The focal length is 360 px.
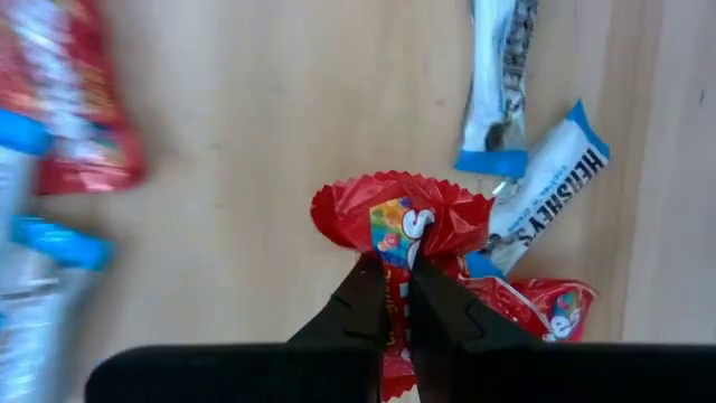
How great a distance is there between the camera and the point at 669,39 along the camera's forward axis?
16.7 centimetres

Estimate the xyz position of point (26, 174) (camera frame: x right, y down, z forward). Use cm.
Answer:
(-12.8, -1.2, 13.7)

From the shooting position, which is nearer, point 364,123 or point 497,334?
point 497,334

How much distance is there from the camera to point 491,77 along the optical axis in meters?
0.15

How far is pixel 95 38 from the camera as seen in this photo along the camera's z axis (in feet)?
0.43

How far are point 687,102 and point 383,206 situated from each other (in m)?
0.18

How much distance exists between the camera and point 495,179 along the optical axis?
0.17m

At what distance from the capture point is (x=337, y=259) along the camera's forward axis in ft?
0.56

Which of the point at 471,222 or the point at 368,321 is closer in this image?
the point at 368,321

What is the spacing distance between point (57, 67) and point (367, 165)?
4.85 inches

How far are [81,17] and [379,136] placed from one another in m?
0.12

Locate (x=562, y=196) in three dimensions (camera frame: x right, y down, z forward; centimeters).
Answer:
(9.1, -0.4, 16.4)

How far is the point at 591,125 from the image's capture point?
17.1 cm

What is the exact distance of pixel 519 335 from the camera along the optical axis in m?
0.06

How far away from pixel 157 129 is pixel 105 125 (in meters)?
0.02

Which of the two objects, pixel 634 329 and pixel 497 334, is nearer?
pixel 497 334

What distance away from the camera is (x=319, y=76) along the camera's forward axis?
15.3 centimetres
